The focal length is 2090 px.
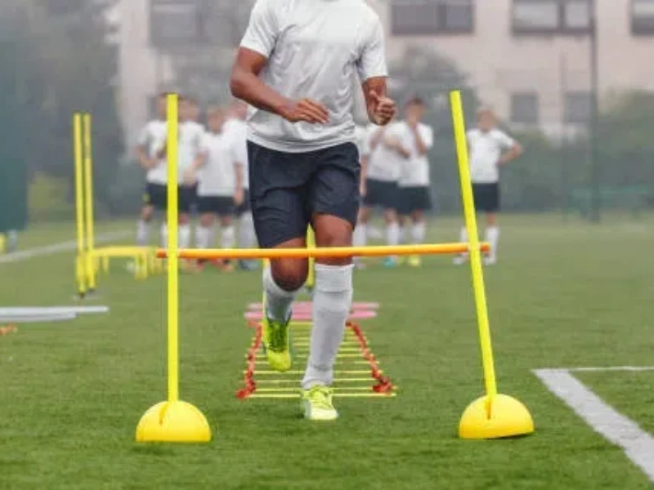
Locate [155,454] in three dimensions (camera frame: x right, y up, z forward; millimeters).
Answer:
(-568, -695, 6923)

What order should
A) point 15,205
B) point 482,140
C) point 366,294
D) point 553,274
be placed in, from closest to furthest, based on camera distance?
point 366,294, point 553,274, point 482,140, point 15,205

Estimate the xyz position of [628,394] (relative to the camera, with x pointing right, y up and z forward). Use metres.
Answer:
(1.26, -0.62, 8.72)

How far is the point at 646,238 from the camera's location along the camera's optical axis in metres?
32.4

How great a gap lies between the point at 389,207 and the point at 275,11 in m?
17.1

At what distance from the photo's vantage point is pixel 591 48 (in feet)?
149

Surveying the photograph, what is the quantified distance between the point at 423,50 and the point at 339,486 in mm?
43068

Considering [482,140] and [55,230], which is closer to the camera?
[482,140]

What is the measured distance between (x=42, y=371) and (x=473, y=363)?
2.13m

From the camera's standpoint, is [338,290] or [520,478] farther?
[338,290]

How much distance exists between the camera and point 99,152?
145 feet

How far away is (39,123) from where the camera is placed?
41828mm

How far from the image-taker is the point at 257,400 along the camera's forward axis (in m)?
8.62

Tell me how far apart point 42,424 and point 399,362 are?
3084mm

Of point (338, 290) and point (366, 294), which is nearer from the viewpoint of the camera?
point (338, 290)

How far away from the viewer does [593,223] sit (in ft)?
139

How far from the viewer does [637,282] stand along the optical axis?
18961mm

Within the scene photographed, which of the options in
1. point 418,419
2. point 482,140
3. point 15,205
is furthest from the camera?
point 15,205

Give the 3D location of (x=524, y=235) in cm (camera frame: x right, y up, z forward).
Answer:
(328, 16, 3468)

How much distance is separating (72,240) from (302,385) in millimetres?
26211

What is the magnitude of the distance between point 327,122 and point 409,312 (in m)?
6.76

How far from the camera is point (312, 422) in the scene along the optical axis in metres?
7.82

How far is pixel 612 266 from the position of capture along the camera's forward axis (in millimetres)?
22617
